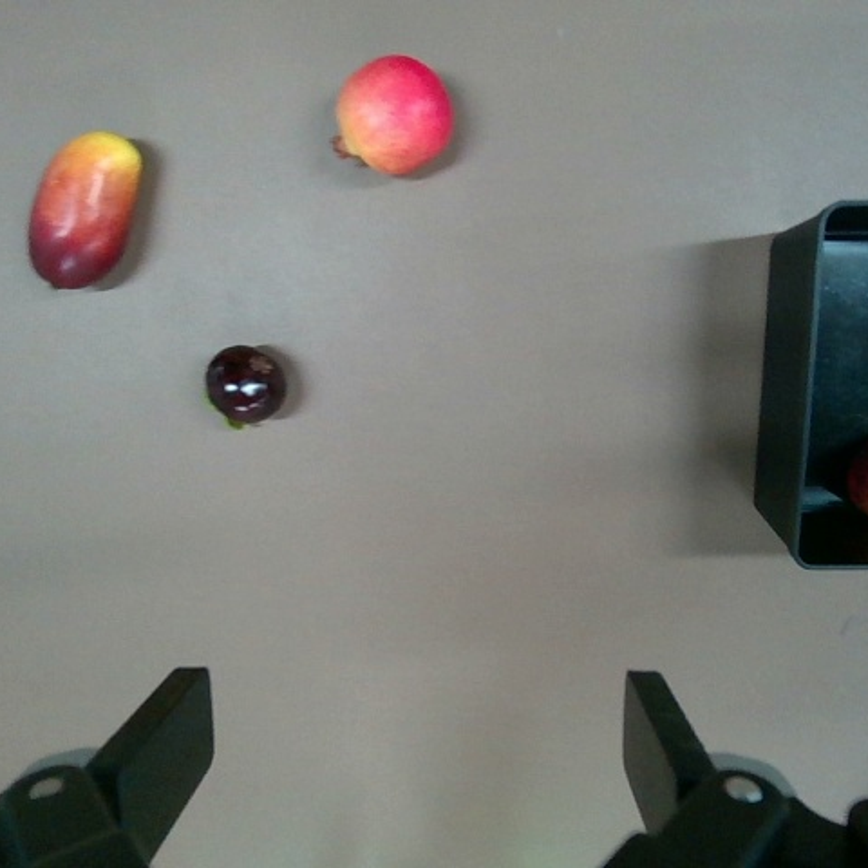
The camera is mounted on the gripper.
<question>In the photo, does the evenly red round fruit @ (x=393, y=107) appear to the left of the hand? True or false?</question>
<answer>True</answer>
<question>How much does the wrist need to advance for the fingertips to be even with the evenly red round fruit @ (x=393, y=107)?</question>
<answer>317 mm</answer>
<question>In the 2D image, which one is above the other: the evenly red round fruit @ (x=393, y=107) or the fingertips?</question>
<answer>The evenly red round fruit @ (x=393, y=107)</answer>
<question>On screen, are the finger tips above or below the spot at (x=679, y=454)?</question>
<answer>Below</answer>
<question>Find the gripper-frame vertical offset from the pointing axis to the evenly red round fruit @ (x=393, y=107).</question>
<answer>Up: 255 mm</answer>
